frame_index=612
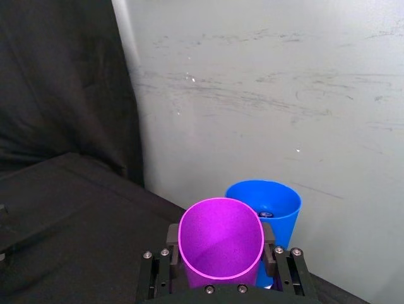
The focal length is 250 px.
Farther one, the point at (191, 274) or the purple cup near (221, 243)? purple cup near (221, 243)
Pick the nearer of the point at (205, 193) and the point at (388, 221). point at (388, 221)
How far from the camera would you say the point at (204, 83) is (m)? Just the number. 0.691
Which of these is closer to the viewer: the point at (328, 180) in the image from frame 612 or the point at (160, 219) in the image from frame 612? point at (160, 219) in the image from frame 612
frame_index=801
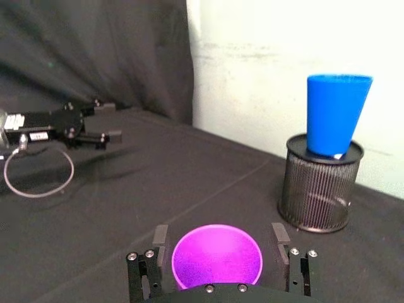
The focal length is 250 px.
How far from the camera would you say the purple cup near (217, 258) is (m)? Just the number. 0.177
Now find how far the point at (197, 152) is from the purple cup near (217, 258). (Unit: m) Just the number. 0.358
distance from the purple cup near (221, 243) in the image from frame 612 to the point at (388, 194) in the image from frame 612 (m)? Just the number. 0.463
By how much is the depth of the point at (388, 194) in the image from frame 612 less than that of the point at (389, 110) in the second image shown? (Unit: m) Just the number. 0.074
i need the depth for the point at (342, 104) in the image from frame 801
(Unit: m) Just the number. 0.240
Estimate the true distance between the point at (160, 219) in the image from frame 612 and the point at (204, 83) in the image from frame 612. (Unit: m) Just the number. 0.398
